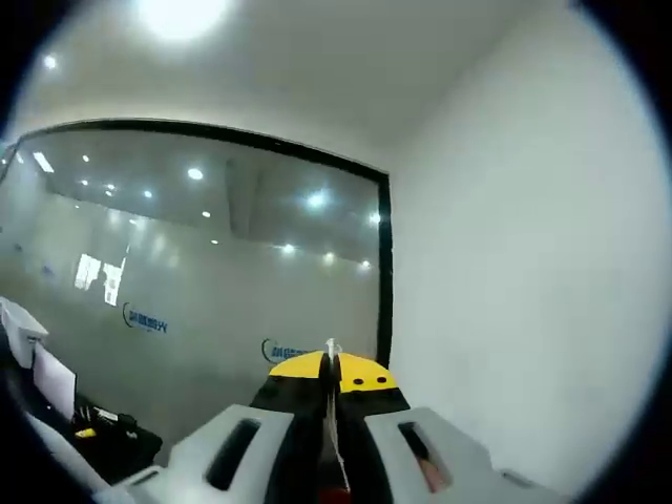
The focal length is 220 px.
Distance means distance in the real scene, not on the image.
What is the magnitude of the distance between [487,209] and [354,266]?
664mm

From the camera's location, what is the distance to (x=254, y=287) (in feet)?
2.881

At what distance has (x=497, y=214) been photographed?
1.922 ft

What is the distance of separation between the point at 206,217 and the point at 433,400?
1.215 m

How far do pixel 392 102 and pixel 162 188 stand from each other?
1259 millimetres

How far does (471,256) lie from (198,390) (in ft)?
3.831

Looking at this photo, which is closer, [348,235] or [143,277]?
[143,277]

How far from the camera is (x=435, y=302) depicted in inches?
31.38

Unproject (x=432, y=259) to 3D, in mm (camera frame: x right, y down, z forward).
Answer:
(409, 33, 864)

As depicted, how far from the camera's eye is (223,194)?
0.936 meters

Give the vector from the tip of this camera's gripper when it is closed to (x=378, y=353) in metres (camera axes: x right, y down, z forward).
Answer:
(0.206, 0.437, 0.859)

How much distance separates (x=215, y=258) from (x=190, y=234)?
166 millimetres

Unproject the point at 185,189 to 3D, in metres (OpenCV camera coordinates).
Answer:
(-0.713, -0.300, 0.865)

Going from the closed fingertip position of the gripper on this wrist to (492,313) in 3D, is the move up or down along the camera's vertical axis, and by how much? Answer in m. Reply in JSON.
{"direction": "down", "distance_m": 0.135}

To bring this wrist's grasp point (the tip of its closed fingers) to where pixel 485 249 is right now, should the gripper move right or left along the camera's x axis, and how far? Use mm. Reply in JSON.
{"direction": "right", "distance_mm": 496}

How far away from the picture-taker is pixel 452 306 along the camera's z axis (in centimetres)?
71.3

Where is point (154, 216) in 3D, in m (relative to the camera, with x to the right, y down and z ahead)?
(-0.827, -0.163, 0.772)

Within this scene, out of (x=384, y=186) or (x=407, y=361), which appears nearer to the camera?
(x=407, y=361)

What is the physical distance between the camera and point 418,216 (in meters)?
1.000

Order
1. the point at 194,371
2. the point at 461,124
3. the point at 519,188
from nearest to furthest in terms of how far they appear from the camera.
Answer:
the point at 519,188 < the point at 194,371 < the point at 461,124

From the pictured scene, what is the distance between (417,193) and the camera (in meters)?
1.027

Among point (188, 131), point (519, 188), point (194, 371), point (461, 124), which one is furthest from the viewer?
point (188, 131)

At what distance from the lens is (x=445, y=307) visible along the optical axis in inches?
29.17

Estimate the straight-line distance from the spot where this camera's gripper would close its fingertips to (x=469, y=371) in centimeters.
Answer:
69.4

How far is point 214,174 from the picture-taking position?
0.943 metres

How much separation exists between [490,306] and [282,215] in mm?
933

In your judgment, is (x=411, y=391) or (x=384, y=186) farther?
(x=384, y=186)
